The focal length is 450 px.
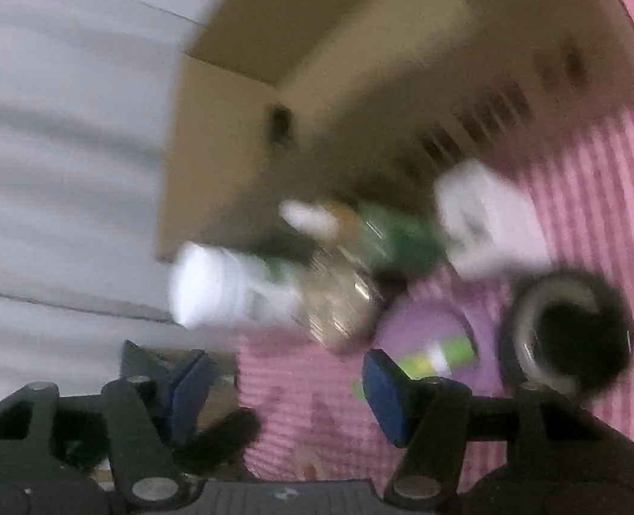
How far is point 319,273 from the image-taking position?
0.950 ft

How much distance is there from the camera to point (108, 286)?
112.5 centimetres

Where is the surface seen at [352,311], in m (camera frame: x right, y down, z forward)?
(0.022, 0.033, 0.274)

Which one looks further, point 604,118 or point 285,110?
point 285,110

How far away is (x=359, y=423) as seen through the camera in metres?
0.289

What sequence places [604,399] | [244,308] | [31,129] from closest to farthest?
1. [604,399]
2. [244,308]
3. [31,129]

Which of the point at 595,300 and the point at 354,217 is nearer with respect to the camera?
the point at 595,300

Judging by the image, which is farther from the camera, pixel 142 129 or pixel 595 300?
pixel 142 129

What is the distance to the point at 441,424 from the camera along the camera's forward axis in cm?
7.6

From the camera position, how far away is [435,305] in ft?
0.835

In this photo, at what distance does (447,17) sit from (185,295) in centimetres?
27.5

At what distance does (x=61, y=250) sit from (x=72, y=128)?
1.206ft

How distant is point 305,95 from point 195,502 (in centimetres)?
40.6

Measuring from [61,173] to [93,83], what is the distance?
0.309m

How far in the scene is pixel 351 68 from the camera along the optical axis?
36.3cm

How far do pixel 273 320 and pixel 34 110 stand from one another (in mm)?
1160

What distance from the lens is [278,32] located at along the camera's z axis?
39.1 cm

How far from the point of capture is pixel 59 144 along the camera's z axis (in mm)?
1095

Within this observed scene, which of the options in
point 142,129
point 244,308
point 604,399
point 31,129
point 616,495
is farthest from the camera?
point 142,129

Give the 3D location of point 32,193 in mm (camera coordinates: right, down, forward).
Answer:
(-771, -175, 1028)

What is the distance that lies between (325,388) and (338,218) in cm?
14.4

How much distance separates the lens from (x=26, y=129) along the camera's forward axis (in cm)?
102.7

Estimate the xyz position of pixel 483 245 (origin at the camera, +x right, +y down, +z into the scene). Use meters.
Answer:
(0.078, -0.005, 0.198)
